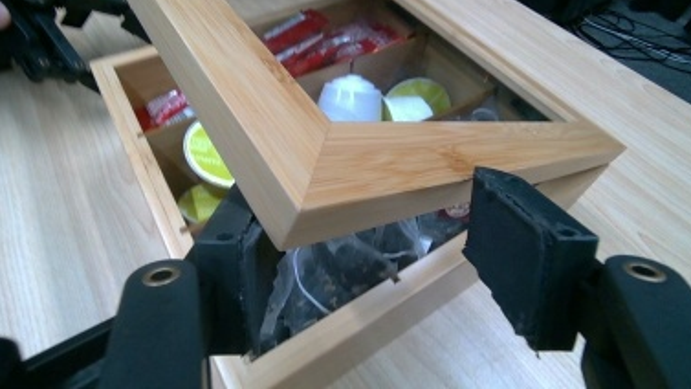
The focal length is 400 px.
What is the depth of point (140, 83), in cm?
26.6
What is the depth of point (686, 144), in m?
0.349
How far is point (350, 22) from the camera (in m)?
0.331
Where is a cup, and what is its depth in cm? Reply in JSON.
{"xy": [350, 98], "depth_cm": 24.7}
